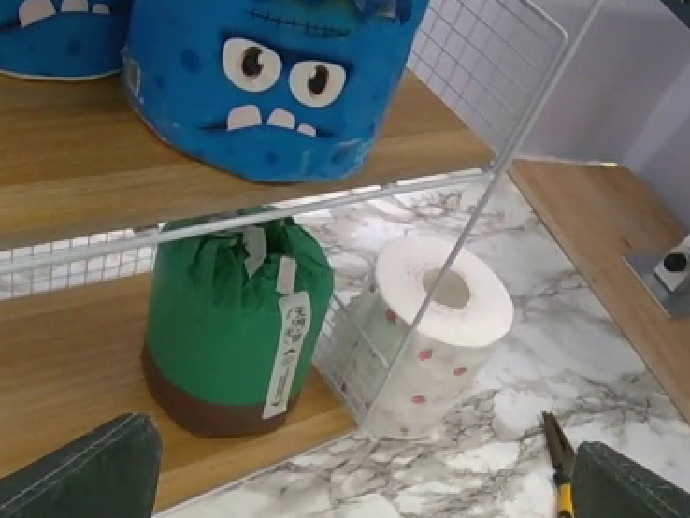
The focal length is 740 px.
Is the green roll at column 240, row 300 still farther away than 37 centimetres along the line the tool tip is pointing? no
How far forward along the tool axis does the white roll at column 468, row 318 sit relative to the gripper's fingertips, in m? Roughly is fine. Along the gripper's pointing direction, the white roll at column 468, row 318 lies ahead of the fingertips by 0.28 metres.
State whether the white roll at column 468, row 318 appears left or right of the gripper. With the gripper as reference, the white roll at column 468, row 318 sits to the right.
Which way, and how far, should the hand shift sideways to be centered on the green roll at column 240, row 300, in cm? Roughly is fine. Seen from the wrist camera, the green roll at column 240, row 300 is offset from the fingertips by 8 centimetres left.
